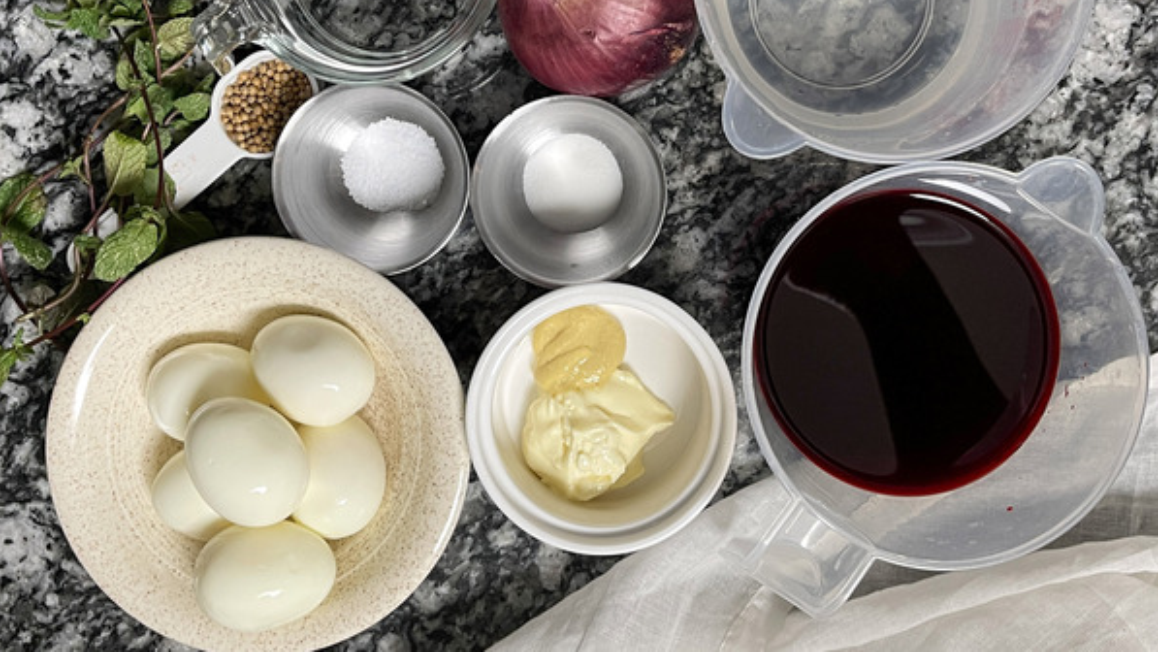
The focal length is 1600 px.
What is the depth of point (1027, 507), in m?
0.545
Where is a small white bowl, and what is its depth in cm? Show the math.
Position in the image: (664, 458)
Edge pixels: (476, 470), (730, 385)
Size in pixels = √((730 - 476)² + (470 - 385)²) = 268 px
Actual size ≈ 9.3 cm
Distance from the camera = focal length · actual size / size in pixels = 1600 · 9.3 / 268 = 55.5 cm
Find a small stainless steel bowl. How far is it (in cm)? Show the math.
Position in the image: (546, 241)
Edge pixels: (474, 189), (668, 200)
Size in pixels = √((668 - 474)² + (200 - 189)²) = 194 px
Actual size ≈ 7.1 cm
Distance from the camera = focal length · actual size / size in pixels = 1600 · 7.1 / 194 = 58.6 cm
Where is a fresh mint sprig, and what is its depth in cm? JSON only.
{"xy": [111, 140], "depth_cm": 56.3}
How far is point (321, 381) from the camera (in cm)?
53.4
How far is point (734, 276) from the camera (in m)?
0.594
